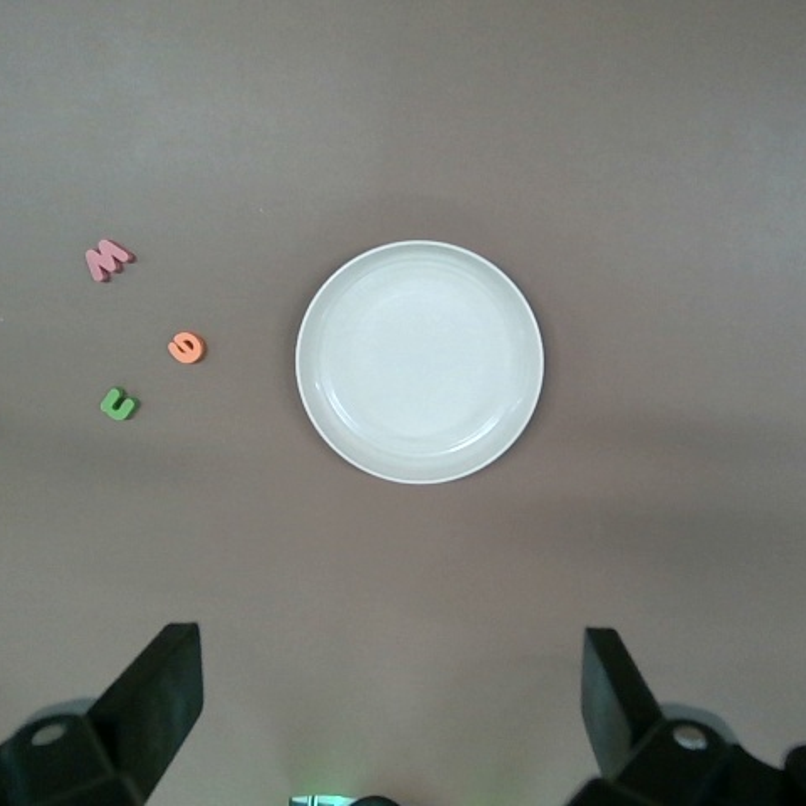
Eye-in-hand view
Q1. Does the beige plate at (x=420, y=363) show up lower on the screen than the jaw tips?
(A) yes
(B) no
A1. (B)

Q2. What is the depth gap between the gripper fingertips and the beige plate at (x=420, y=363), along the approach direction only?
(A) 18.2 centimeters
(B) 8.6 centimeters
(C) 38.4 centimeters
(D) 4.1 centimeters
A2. (C)

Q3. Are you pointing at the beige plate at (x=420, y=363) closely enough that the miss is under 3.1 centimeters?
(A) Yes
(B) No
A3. (B)

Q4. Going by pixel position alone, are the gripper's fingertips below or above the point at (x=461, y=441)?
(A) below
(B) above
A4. (A)

